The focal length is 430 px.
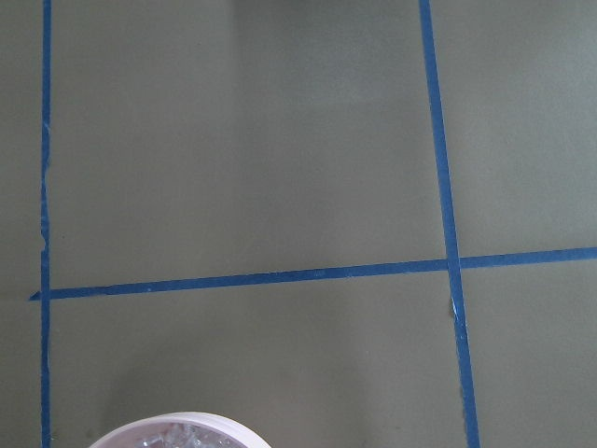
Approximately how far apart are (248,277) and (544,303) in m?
0.26

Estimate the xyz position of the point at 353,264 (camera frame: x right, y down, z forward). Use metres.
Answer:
(0.050, 0.039, 0.400)

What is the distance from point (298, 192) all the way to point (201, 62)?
17.1cm

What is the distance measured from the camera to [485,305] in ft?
1.25

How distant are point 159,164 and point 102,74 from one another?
12.1 cm

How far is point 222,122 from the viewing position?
433mm

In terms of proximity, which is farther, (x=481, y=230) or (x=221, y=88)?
(x=221, y=88)

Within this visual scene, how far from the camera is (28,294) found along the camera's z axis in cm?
44.4

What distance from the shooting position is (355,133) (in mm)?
412

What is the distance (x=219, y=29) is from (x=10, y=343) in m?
0.39

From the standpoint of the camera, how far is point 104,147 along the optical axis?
0.45m

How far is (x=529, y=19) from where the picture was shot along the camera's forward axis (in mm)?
401

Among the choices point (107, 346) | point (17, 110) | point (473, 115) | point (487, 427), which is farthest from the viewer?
point (17, 110)

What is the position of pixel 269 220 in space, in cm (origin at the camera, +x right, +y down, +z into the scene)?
(-2.9, -0.2, 41.6)

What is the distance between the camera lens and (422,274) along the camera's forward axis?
0.39 m

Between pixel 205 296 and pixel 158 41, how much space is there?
27.0 centimetres

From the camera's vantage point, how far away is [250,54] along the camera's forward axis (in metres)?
0.44

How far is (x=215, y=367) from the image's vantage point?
40.8 cm

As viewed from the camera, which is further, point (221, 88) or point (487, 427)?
point (221, 88)

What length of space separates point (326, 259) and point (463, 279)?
123 mm

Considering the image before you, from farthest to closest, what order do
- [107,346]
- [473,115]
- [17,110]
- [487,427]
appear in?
[17,110], [107,346], [473,115], [487,427]

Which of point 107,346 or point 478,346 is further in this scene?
point 107,346

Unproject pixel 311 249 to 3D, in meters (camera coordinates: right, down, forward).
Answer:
(0.011, 0.026, 0.407)
